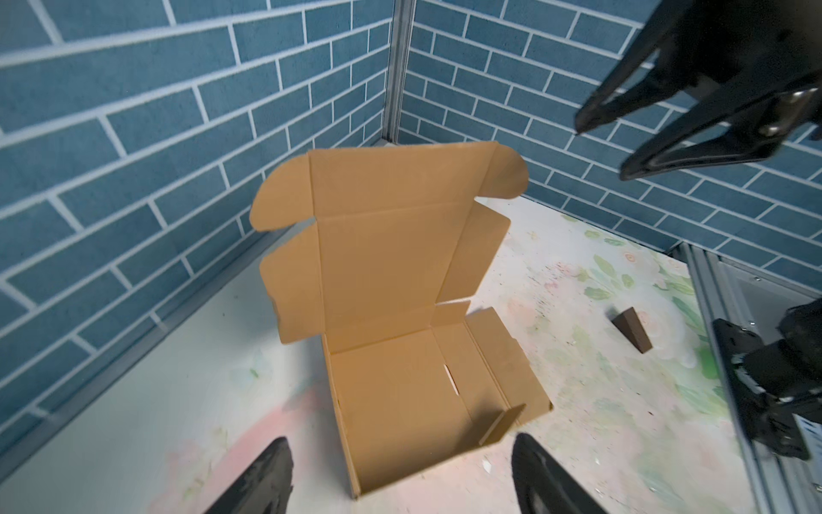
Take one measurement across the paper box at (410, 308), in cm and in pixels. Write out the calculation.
Actual span ≈ 30.2 cm
Edges: (379, 148), (441, 461)
Span in the image = √((441 − 379)² + (461 − 148)²) = 319 px
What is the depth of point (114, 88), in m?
0.243
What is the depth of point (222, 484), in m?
0.274
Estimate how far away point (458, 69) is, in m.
0.617
